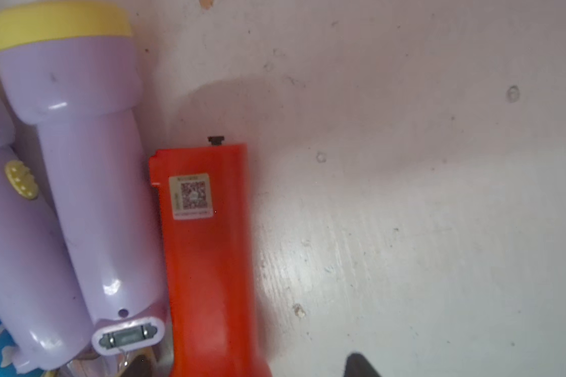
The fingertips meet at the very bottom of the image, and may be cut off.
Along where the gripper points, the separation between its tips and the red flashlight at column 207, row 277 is 1.4 inches.
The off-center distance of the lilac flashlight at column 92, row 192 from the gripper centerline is 2.3 inches left.
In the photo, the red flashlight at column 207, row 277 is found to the left of the gripper.
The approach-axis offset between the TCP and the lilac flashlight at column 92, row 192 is 1.7 inches.
